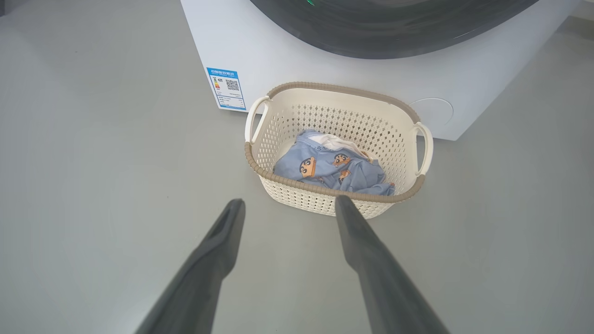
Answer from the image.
- So how much further back is point (x=150, y=75) than point (x=272, y=164), then in cm?
= 20.1
- Estimate the extra distance from the camera to point (x=39, y=122) compared with point (x=409, y=75). Answer in cm.
= 14.3
- Tell me: point (x=361, y=195) or point (x=506, y=164), which is nearer the camera?
= point (x=361, y=195)
